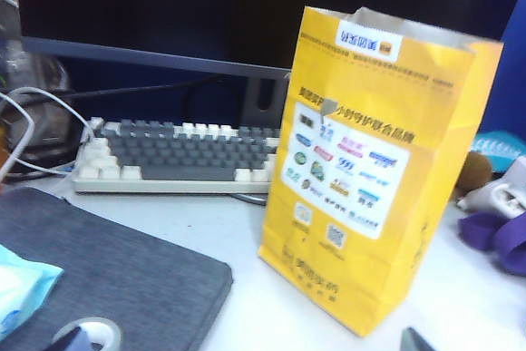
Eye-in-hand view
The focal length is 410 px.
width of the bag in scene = 16.5 cm
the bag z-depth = 33.4 cm
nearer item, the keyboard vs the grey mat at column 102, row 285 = the grey mat
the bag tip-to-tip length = 29.3 cm
